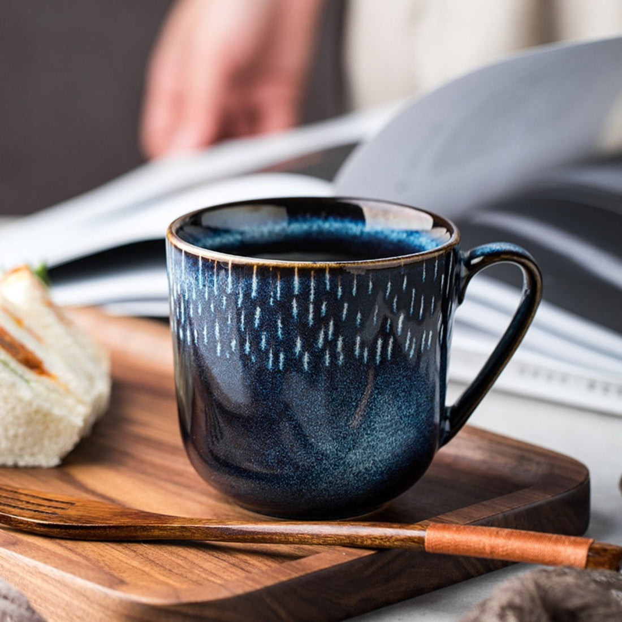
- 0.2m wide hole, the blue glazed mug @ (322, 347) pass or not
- yes
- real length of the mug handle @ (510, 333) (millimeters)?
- about 64mm
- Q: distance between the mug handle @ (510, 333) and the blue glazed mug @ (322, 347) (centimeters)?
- about 6.7cm
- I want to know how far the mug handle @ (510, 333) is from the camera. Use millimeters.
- about 417mm
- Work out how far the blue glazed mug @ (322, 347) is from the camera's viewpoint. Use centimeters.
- about 38.5cm
